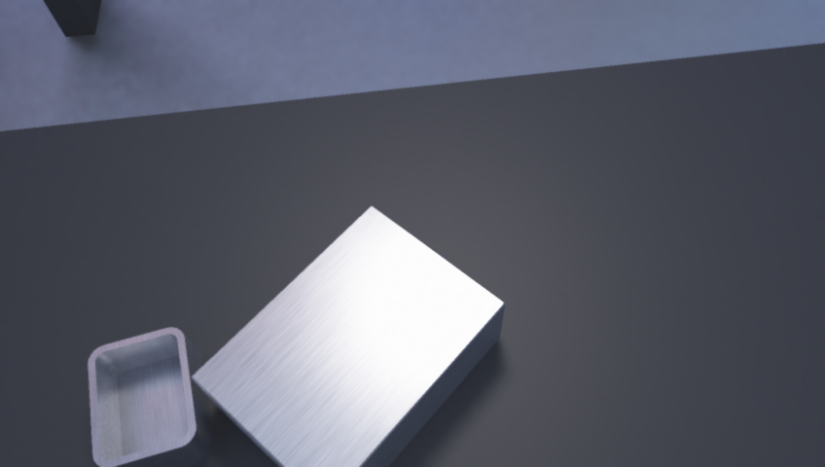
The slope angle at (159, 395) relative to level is 0 deg.
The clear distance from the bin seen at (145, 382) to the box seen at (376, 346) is 0.4 cm.
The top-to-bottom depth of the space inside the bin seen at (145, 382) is 3.1 cm.
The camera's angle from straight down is 31 deg.
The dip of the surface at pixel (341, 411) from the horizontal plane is 0 deg.
